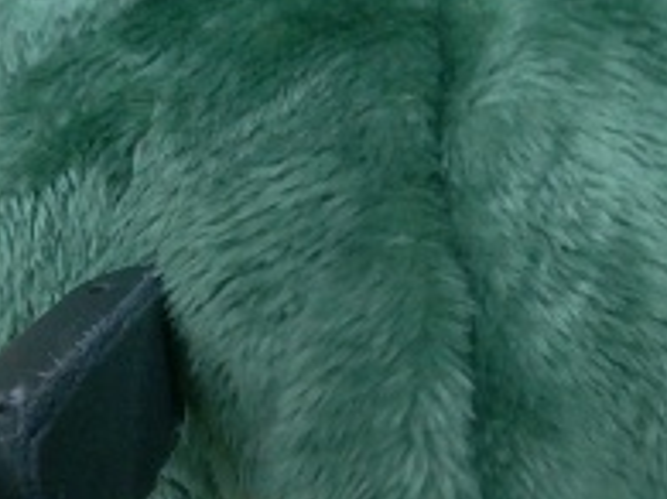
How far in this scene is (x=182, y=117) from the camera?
0.095 m

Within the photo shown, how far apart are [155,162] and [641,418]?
66 millimetres

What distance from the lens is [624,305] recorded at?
8.3cm

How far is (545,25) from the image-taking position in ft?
0.295

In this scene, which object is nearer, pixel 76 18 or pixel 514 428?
pixel 514 428

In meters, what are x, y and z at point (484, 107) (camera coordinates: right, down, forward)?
(0.018, -0.017, 0.088)

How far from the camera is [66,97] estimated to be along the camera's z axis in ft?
0.326

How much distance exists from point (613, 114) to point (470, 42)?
0.77 inches

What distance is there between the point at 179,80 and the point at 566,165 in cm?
4.9

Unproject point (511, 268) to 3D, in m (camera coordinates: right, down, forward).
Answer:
(0.021, 0.002, 0.084)

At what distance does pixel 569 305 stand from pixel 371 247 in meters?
0.024

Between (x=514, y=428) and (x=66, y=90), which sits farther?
(x=66, y=90)

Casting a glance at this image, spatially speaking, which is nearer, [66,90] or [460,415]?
[460,415]

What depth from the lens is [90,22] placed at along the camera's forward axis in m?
0.101

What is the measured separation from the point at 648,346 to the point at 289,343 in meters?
0.042

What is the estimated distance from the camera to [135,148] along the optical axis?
0.096 metres

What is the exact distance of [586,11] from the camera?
0.090 metres

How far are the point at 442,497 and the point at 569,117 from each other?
0.150 feet

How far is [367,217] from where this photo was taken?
8.7 cm

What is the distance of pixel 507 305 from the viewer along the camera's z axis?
8.3 cm

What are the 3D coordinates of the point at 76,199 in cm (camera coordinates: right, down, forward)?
(-3.2, -0.6, 9.7)
